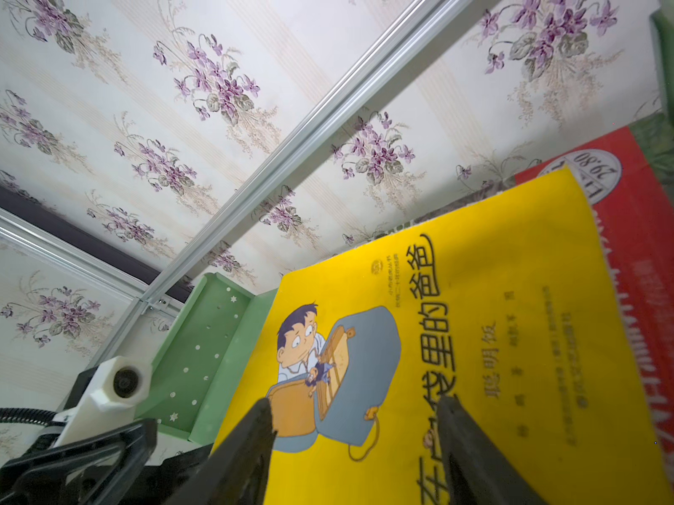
- Tell me by how much the point at (38,45) is farther from the camera than the point at (664,366). No need to be exact. Reply in plain English.
- The point at (38,45) sits 330mm further back.
- Has the point at (637,415) got more than 30mm of space between it and the camera? (yes/no)
- Yes.
- Say which is more distant from the camera: the point at (295,248) or the point at (143,59). Reply in plain English.
- Probably the point at (295,248).
- what is distance of the point at (303,64) to the camera
No need to be exact. Reply in plain English.
- Depth: 356mm.
- Quick one: depth of the point at (162,425)? No need to be exact. Reply in plain English.
- About 367mm.
